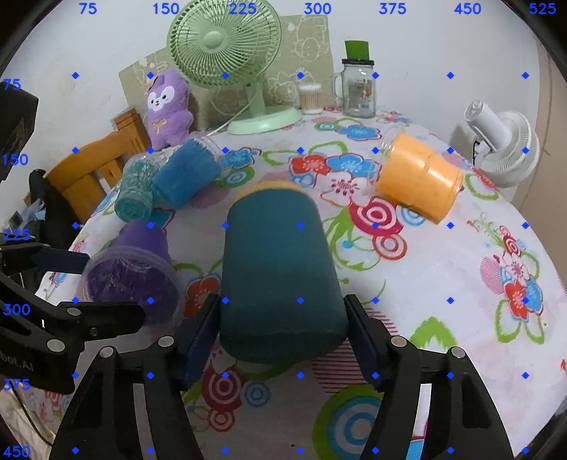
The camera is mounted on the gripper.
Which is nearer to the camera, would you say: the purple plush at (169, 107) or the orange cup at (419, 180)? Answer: orange cup
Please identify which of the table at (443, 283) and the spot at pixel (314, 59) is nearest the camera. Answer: table at (443, 283)
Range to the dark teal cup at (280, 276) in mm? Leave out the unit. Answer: 97
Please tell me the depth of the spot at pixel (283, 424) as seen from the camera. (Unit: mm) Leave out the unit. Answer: 89
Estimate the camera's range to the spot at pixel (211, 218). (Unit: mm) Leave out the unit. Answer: 224
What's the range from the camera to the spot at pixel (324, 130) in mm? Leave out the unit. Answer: 362
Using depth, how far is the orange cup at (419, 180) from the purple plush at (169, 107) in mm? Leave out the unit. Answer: 538
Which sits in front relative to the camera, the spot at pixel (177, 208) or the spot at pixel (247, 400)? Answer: spot at pixel (247, 400)
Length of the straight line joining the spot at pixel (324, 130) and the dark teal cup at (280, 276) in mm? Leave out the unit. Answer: 356
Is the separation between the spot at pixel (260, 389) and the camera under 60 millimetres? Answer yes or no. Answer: No
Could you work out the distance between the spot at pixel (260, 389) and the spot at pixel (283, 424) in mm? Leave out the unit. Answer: 26
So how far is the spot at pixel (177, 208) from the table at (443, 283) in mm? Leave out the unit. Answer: 284
